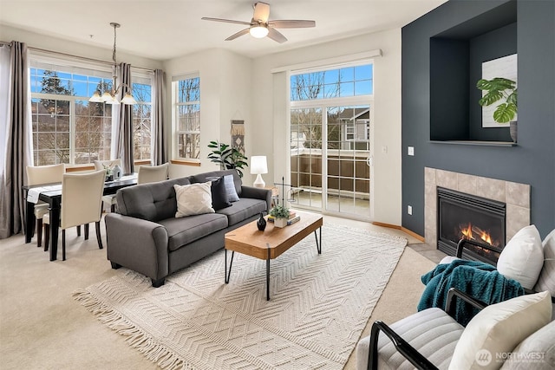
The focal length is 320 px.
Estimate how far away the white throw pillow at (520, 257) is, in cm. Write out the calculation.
Opposite edges: (535, 226), (505, 277)
Physical size ~ 33.8 cm
Size in the image = sqrt((535 - 505)**2 + (277 - 226)**2) = 59 px
Distance from the camera = focal length * physical size / size in the image = 320 * 33.8 / 59 = 183.3 cm
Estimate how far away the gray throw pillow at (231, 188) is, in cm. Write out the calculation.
Opposite edges: (227, 175), (234, 202)
Physical size ~ 38.8 cm
Size in the image = sqrt((234 - 227)**2 + (202 - 175)**2) = 28 px
Distance from the camera = focal length * physical size / size in the image = 320 * 38.8 / 28 = 443.4 cm
